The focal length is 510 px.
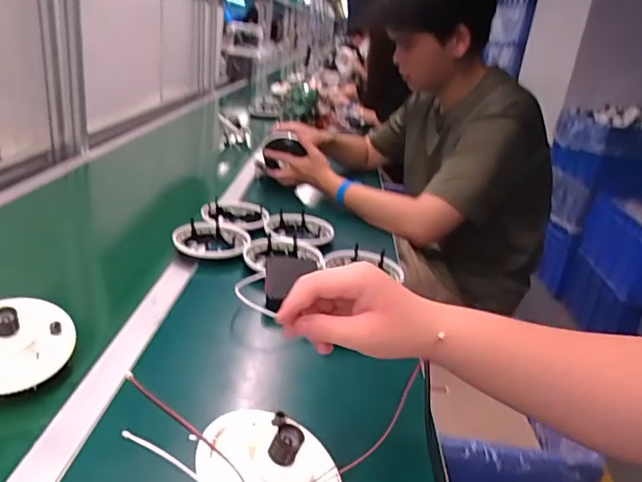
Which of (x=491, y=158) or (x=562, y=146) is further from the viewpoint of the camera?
(x=562, y=146)

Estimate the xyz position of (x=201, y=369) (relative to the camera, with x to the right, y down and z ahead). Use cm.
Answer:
(-14.2, 15.3, 60.9)

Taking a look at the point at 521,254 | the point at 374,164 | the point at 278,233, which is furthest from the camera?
the point at 374,164

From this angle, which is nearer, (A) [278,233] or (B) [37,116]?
(A) [278,233]

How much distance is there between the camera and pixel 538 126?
106.7 cm

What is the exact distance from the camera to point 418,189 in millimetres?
1346

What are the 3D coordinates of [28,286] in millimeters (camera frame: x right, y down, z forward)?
(-813, 127, 1397)

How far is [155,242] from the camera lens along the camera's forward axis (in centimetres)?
154.4

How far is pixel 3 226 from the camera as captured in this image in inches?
50.32

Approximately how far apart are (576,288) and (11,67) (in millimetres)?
2131

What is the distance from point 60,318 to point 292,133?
0.743m

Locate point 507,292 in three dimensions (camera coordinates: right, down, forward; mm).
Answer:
(434, 119, 1221)

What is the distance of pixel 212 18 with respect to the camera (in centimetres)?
267.7

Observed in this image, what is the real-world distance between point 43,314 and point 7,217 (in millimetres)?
872

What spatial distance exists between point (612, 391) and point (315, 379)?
1.002ft

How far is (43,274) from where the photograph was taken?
140.3cm

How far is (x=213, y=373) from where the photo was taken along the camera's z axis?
61.1cm

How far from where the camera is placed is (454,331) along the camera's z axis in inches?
17.06

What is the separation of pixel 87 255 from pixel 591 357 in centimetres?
134.0

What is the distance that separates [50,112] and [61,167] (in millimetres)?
159

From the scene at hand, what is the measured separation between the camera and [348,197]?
3.713ft

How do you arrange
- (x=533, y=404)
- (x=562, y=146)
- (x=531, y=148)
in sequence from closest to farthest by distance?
(x=533, y=404), (x=531, y=148), (x=562, y=146)

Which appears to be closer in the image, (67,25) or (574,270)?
(67,25)
